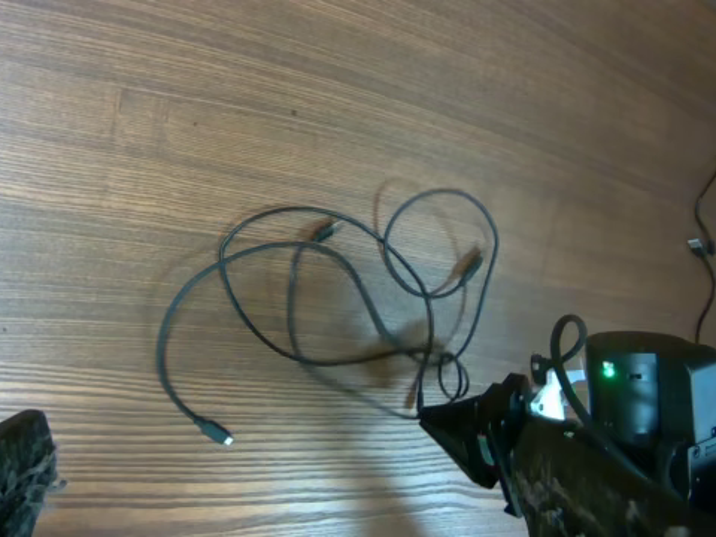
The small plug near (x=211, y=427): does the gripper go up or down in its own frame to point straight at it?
Down.
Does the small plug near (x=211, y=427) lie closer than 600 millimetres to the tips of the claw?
Yes.
